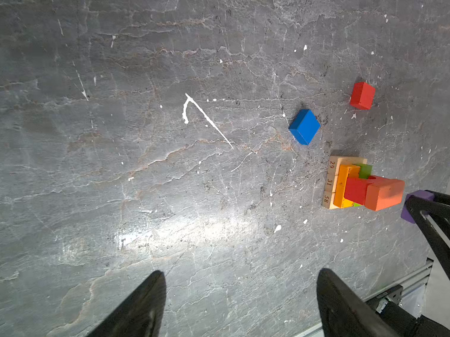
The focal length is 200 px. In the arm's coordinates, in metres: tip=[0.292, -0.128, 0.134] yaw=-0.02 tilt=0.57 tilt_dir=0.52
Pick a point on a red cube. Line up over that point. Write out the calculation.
Red cube: at (361, 96)
Spot straight below the gripper: (181, 201)
Gap right in the picture ~ 0.253 m
Gap up in the picture ~ 0.109 m
Picture right, in the arm's axes = (cos(yaw), sin(yaw)) = (cos(-0.02), sin(-0.02)) = (1.000, -0.020)
Picture up, in the arm's axes = (-sin(yaw), cos(yaw)) = (0.020, 1.000)
Move = gap right * picture right + gap up * picture up = 0.253 * (1.000, -0.020) + 0.109 * (0.020, 1.000) = (0.255, 0.104) m
Goal = tip + move = (0.292, -0.128) + (0.255, 0.104) = (0.547, -0.024) m
Distance to move = sqrt(0.255**2 + 0.104**2) = 0.275 m
Lined up before the move (within 0.02 m)? 0.275 >= 0.02, so no
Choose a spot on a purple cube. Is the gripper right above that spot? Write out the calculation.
Purple cube: at (408, 215)
Spot straight below the gripper: (181, 201)
Gap right in the picture ~ 0.232 m
Gap up in the picture ~ -0.024 m
Picture right, in the arm's axes = (cos(yaw), sin(yaw)) = (cos(-0.02), sin(-0.02)) = (1.000, -0.020)
Picture up, in the arm's axes = (-sin(yaw), cos(yaw)) = (0.020, 1.000)
Move = gap right * picture right + gap up * picture up = 0.232 * (1.000, -0.020) + (-0.024) * (0.020, 1.000) = (0.232, -0.029) m
Goal = tip + move = (0.292, -0.128) + (0.232, -0.029) = (0.524, -0.157) m
Distance to move = sqrt(0.232**2 + (-0.029)**2) = 0.234 m
Lined up (within 0.02 m)? 0.234 >= 0.02, so no
